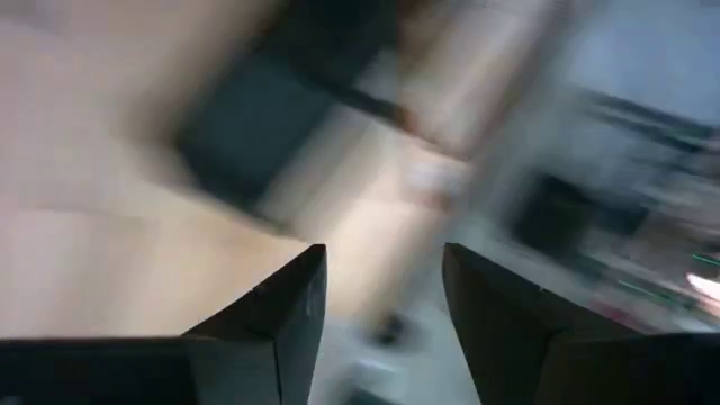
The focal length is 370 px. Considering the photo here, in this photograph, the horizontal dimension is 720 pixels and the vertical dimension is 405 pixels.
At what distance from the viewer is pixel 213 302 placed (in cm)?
31.5

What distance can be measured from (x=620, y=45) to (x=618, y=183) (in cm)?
94.6

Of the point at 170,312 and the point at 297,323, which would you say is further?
the point at 170,312

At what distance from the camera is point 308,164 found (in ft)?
0.976

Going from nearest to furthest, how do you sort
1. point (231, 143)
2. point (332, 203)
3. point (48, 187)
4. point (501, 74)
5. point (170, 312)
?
1. point (48, 187)
2. point (231, 143)
3. point (170, 312)
4. point (332, 203)
5. point (501, 74)

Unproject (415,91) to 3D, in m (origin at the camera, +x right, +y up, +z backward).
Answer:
(0.052, 0.100, -0.328)

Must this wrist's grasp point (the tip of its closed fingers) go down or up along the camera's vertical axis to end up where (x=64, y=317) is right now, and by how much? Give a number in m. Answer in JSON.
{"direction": "down", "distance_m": 0.057}

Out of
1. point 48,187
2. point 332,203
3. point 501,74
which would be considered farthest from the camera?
point 501,74

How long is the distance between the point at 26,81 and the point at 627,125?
3221mm

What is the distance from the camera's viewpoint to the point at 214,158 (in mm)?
244

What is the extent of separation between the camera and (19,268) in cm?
20.7

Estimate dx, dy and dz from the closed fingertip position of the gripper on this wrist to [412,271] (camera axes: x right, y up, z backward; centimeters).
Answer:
(6.6, -7.7, -40.4)

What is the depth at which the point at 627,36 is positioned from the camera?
247.0 centimetres

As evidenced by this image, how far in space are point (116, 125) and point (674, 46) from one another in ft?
12.280

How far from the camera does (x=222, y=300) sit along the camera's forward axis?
12.65 inches

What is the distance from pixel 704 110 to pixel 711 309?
1.758 metres

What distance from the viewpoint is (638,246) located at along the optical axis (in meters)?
2.488

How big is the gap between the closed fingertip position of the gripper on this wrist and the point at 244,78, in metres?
0.173

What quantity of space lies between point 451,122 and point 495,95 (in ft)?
0.224

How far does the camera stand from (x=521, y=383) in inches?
2.63

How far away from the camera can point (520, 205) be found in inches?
102.44

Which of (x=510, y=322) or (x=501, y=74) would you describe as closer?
(x=510, y=322)

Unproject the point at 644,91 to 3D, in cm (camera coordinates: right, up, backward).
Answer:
(223.1, 87.0, -282.5)

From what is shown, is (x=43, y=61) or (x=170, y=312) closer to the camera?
(x=43, y=61)

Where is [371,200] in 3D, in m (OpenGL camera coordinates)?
(0.014, 0.003, -0.374)

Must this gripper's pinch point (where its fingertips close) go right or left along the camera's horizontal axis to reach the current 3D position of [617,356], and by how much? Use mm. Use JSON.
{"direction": "right", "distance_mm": 22}

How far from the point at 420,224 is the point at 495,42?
218 mm
